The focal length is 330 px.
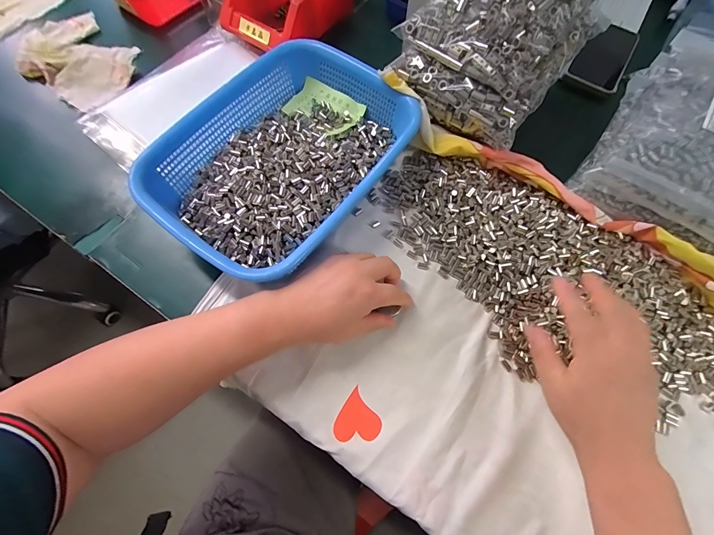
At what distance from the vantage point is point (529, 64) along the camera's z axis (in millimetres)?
335

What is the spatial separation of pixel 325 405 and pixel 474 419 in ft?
0.475

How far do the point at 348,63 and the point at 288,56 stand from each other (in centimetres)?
8.0

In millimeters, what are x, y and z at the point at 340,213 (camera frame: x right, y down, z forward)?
(-16, -53, 327)

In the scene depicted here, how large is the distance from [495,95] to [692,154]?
18.9 centimetres

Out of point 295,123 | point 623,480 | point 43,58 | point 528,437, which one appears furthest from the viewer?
point 43,58

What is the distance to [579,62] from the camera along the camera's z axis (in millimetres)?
577

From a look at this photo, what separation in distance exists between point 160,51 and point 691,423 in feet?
2.752

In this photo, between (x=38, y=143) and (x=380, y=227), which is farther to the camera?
(x=38, y=143)

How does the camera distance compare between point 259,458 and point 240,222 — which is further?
point 259,458

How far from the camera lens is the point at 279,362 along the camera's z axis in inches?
13.31

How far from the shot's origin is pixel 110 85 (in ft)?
1.558

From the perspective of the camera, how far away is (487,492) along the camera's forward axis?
0.975 feet

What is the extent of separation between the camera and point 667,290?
1.159 feet

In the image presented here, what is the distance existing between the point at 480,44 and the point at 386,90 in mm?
107

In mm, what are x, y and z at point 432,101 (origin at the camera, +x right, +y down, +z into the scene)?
(87, -192, 386)

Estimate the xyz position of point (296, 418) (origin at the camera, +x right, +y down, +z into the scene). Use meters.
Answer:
(-0.058, 0.145, 0.319)

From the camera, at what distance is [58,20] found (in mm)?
537

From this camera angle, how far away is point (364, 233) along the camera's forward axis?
0.391 metres

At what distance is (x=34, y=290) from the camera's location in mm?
1047

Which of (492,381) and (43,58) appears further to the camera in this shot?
(43,58)

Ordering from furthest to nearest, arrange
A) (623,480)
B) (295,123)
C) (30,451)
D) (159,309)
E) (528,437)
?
(295,123) → (159,309) → (528,437) → (623,480) → (30,451)

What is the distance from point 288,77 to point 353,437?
0.430m
